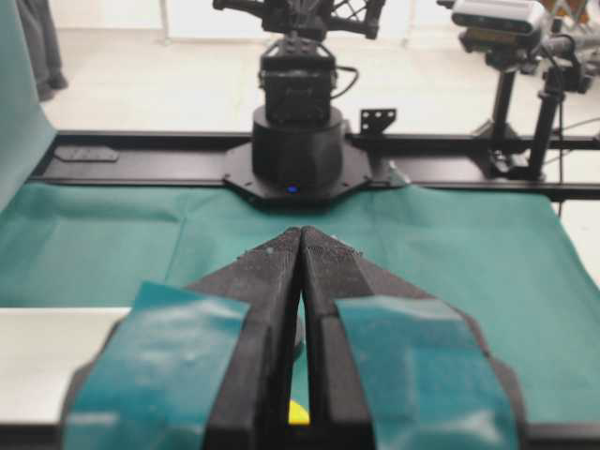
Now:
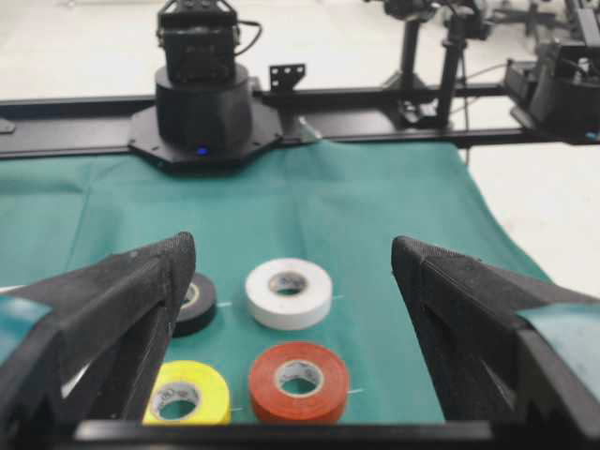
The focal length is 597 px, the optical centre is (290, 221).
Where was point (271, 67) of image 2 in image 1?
[362, 111]
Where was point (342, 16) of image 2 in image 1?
[428, 62]
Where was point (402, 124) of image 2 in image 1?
[492, 173]
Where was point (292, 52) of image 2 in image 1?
[375, 95]
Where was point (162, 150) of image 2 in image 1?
[255, 186]
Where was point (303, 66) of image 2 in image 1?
[394, 110]
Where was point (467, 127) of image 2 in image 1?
[561, 180]
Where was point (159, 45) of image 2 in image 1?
[260, 86]
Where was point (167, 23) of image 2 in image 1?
[269, 66]
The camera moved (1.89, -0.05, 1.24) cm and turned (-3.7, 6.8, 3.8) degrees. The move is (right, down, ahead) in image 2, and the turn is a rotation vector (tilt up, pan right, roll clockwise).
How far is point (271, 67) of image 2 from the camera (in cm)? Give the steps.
Same point in image 1: (362, 111)
Lens distortion: small
With the camera's turn undone = (362, 111) rotated by (3.7, -6.8, -3.8) degrees = (283, 69)
Parallax in x = 283 - 271 = 12 px
Pixels from centre = 283 - 290 = -7 px
Depth = (focal length * move right - pixels from centre * move ahead) / parallax = (597 * 1.89 - (-7) * 1.24) / 12 = (1128.33 - (-8.68)) / 12 = 1137.01 / 12 = 94.8 cm
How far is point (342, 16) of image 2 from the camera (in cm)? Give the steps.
Same point in image 1: (428, 62)
Lens distortion: small
With the camera's turn undone = (428, 62) rotated by (3.7, -6.8, -3.8) degrees = (345, 17)
Parallax in x = 345 - 342 = 3 px, too small to triangulate
Depth by eye ≈ 432.2 cm
